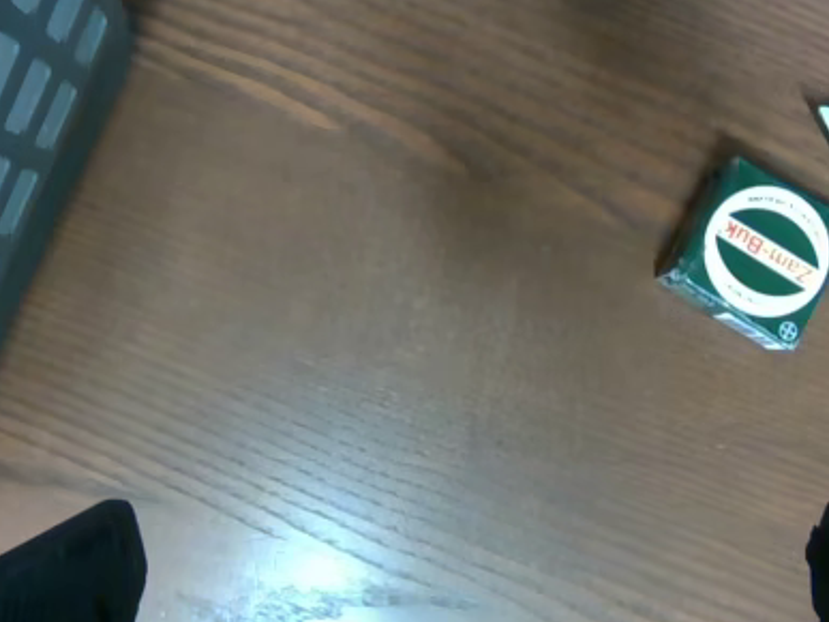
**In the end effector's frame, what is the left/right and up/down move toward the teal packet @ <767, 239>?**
In the gripper frame, pointing the fingers straight at the teal packet @ <767, 239> calls for a shift of 128 mm to the right and 37 mm down.

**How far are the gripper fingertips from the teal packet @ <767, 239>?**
The Euclidean distance from the gripper fingertips to the teal packet @ <767, 239> is 246 mm.

